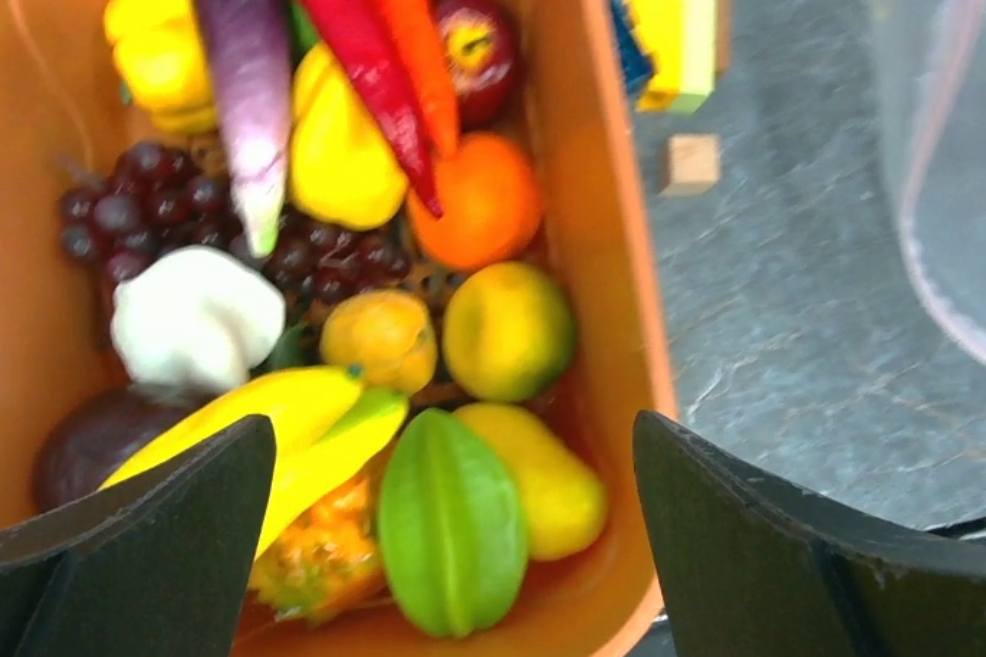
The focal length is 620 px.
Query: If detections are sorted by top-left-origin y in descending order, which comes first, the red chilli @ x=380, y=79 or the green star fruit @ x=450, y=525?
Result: the green star fruit
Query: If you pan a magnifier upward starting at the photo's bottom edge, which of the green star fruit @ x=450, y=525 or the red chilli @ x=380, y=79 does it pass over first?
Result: the green star fruit
